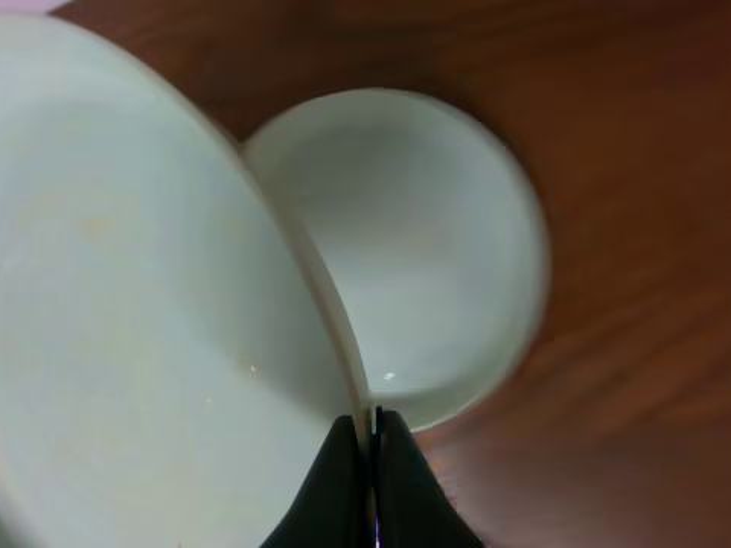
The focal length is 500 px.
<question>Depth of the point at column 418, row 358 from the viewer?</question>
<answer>Close to 27.2cm.</answer>
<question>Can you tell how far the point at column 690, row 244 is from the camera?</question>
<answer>Close to 24.1cm.</answer>
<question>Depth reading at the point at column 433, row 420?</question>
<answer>Roughly 26.7cm.</answer>
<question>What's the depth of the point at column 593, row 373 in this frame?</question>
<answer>Around 25.5cm.</answer>
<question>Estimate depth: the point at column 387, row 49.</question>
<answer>26.8cm.</answer>
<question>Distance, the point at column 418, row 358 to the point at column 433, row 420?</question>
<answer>About 3.4cm apart.</answer>
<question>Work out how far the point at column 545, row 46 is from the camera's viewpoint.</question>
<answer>Approximately 25.0cm.</answer>
